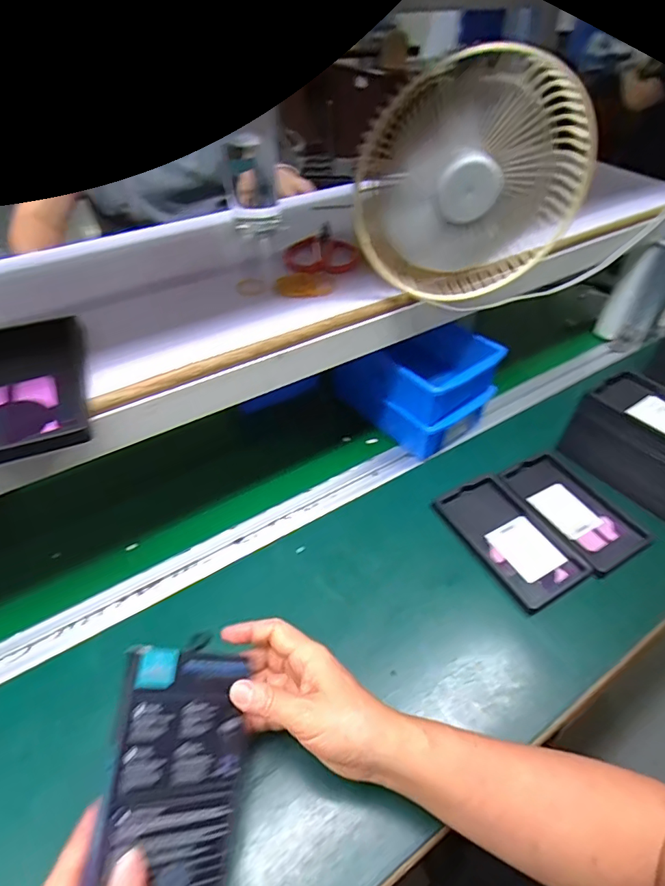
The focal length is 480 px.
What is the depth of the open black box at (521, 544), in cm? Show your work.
Edge pixels: (463, 486), (562, 594)
Real size: about 16.8 cm
Apparent size = sqrt((562 - 463)^2 + (594 - 486)^2) = 147 px
Depth = focal length * real size / apparent size = 480 * 16.8 / 147 = 54.9 cm
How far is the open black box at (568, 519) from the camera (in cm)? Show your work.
Edge pixels: (520, 463), (628, 560)
Real size: about 17.4 cm
Apparent size = sqrt((628 - 520)^2 + (560 - 463)^2) = 145 px
Depth = focal length * real size / apparent size = 480 * 17.4 / 145 = 57.6 cm
